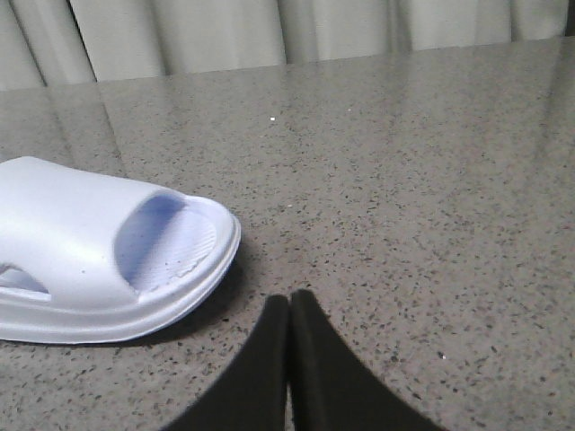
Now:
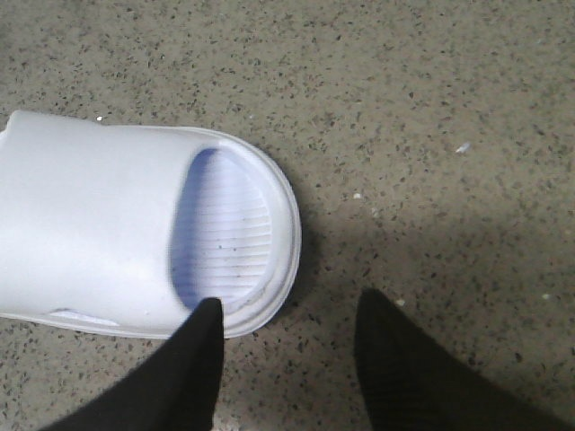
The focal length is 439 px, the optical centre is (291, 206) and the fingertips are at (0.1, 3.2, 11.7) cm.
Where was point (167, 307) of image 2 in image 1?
[104, 267]
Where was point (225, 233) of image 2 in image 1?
[174, 255]
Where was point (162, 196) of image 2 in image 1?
[120, 209]
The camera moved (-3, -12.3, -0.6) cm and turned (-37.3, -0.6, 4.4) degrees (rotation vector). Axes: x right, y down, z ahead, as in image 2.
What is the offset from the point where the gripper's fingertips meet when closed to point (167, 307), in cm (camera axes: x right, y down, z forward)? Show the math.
Match in image 1: (104, 267)
Lens distortion: small
With the camera's turn undone = (104, 267) rotated by (37.3, 0.6, -4.4) degrees = (80, -23)
Parallax in y = -23 - 307 = -330 px
Pixels from centre = -23 - 206 = -229 px
Depth = (focal length * move down - pixels from centre * move ahead) / parallax = (439 * (-12.3) - (-229) * (-0.6)) / (-330) = (-5399.7 - 137.4) / (-330) = -5537.1 / (-330) = 16.8 cm
Right of the camera = (x - centre x) * depth / focal length = (167 - 291) * 16.8 / 439 = -4.7 cm
Down from the camera = (y - centre y) * depth / focal length = (307 - 206) * 16.8 / 439 = 3.9 cm
From the fingertips = (right, down, depth) - fingertips = (-4.7, 3.9, 16.8) - (0.1, 3.2, 11.7) = (-4.8, 0.7, 5.1) cm
Between the fingers? no
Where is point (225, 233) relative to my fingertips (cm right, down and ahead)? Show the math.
Match in image 1: (174, 255)
Lens distortion: small
With the camera's turn undone = (174, 255) rotated by (37.3, 0.6, -4.4) degrees = (154, -45)
Parallax in y = -45 - 233 = -278 px
Pixels from centre = -45 - 206 = -251 px
Depth = (focal length * move down - pixels from centre * move ahead) / parallax = (439 * (-12.3) - (-251) * (-0.6)) / (-278) = (-5399.7 - 150.6) / (-278) = -5550.3 / (-278) = 20.0 cm
Right of the camera = (x - centre x) * depth / focal length = (225 - 291) * 20.0 / 439 = -3.0 cm
Down from the camera = (y - centre y) * depth / focal length = (233 - 206) * 20.0 / 439 = 1.2 cm
From the fingertips = (right, down, depth) - fingertips = (-3.0, 1.2, 20.0) - (0.1, 3.2, 11.7) = (-3.1, -2.0, 8.3) cm
Between the fingers? no
